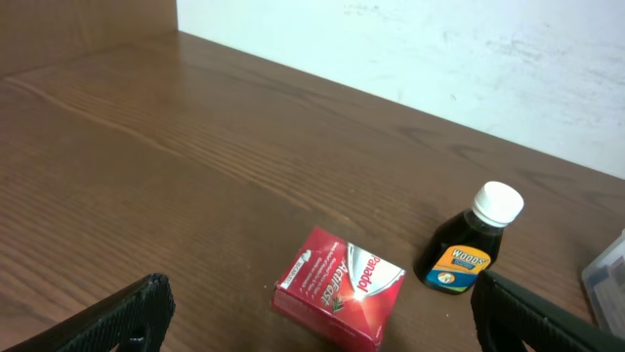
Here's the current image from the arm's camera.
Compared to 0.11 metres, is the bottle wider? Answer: no
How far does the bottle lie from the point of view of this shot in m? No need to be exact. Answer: 0.26 metres
